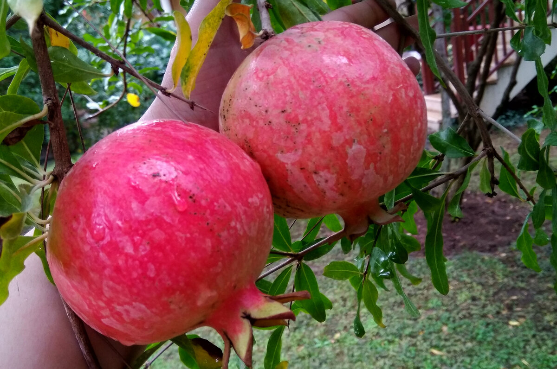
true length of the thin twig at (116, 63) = 3.4 inches
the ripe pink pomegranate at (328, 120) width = 3.3 inches
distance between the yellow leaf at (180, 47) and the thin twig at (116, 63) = 1.4 inches
